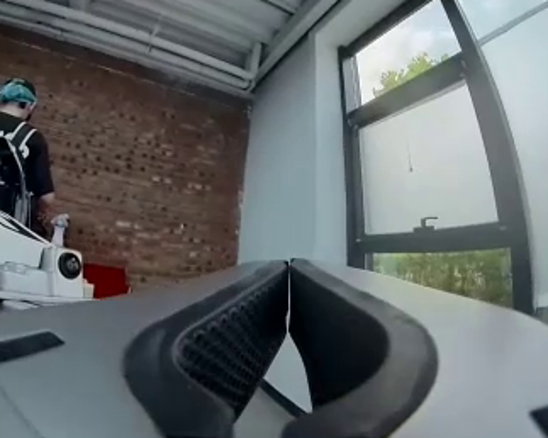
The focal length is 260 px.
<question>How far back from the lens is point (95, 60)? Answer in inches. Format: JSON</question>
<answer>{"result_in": 68.1}</answer>
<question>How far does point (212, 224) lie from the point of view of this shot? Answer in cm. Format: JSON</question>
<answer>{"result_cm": 233.7}</answer>
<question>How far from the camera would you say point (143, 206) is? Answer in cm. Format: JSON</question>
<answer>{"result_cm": 203.3}</answer>
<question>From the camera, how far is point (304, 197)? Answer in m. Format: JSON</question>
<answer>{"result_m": 1.618}</answer>
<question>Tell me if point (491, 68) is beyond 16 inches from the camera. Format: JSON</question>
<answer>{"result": true}</answer>
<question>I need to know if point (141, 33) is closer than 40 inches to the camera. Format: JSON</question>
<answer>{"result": false}</answer>
